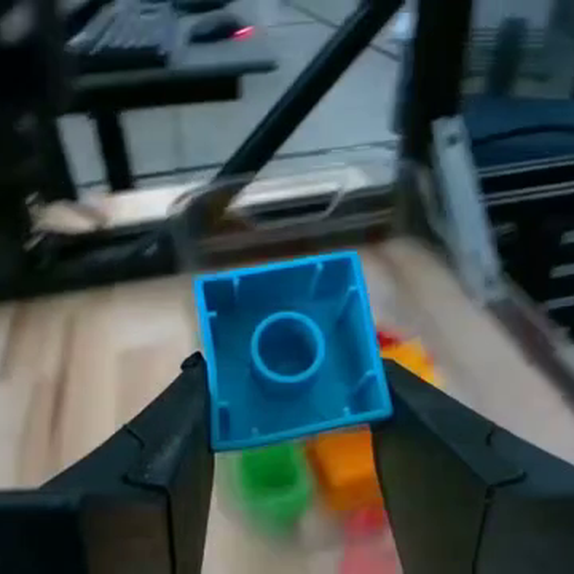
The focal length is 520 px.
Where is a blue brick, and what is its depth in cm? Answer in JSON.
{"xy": [289, 349], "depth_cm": 10.2}
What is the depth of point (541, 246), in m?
0.494
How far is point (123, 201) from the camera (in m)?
0.552
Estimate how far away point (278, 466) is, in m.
0.245
